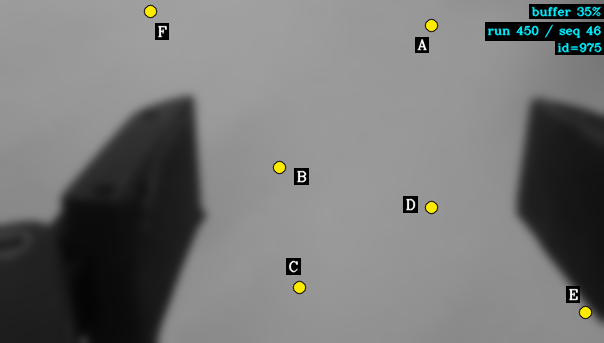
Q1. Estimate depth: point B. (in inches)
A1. ~7.9 inches.

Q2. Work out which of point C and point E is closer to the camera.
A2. Point C.

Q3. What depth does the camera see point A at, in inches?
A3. ~10.7 inches.

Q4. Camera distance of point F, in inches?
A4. ~8.5 inches.

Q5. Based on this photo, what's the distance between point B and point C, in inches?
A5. ~1.8 inches.

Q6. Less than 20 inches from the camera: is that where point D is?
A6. Yes.

